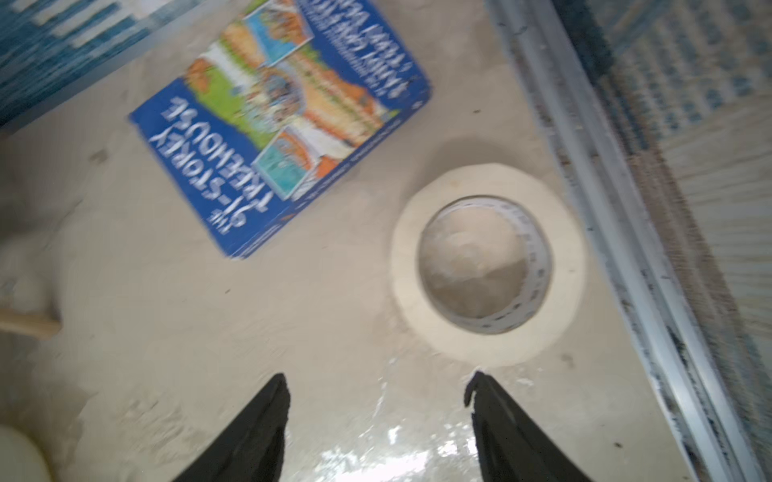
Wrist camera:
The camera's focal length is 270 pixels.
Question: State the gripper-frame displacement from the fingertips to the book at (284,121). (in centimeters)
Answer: To touch the book at (284,121), the robot must shift its gripper 7.5 cm left, 7.0 cm up and 15.7 cm forward.

